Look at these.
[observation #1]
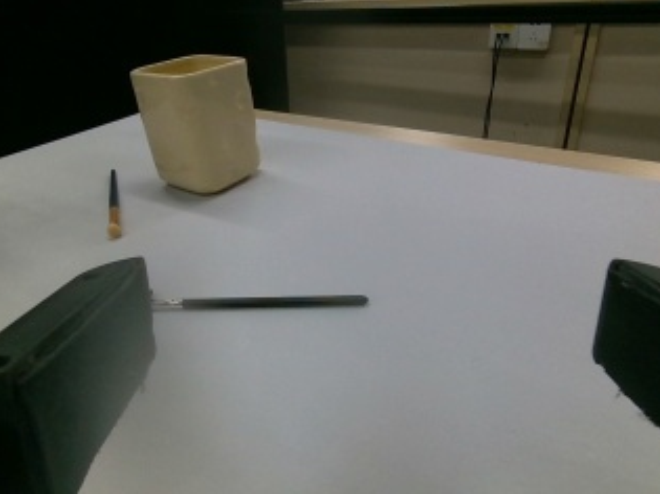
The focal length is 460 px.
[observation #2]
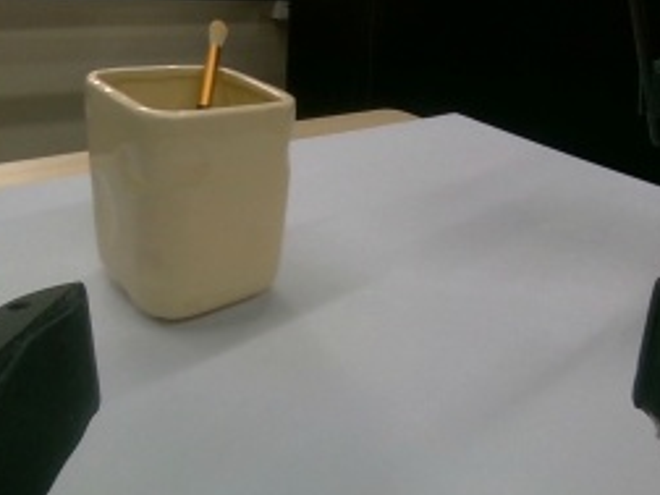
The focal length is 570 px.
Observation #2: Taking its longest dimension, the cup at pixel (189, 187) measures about fourteen centimetres.
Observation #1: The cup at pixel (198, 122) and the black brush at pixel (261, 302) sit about nineteen centimetres from each other.
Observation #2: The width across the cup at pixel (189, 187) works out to ten centimetres.
